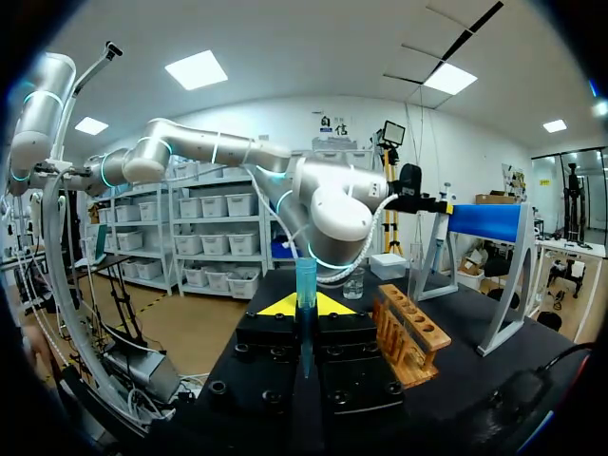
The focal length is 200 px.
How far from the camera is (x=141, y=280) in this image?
200.1cm

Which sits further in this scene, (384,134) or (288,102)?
(288,102)

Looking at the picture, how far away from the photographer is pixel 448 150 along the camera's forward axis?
2.49 metres

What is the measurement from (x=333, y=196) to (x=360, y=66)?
2.31 metres

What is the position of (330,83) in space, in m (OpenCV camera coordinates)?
(0.284, -1.793, 2.131)

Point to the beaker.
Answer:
(353, 284)

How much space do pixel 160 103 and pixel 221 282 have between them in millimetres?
2665

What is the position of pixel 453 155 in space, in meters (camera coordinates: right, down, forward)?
(2.367, -1.083, 2.497)

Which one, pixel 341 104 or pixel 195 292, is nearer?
pixel 195 292

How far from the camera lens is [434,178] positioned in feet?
8.24

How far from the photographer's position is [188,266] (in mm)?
2341

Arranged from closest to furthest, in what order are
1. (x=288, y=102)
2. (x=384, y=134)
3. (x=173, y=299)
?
(x=384, y=134), (x=173, y=299), (x=288, y=102)

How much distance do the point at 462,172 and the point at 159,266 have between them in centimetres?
500.3

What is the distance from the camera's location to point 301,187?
1.250ft

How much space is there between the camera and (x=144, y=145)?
37.3cm

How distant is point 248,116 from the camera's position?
7.999 ft

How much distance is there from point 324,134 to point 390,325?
100.17 inches

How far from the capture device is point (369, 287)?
62.0 centimetres
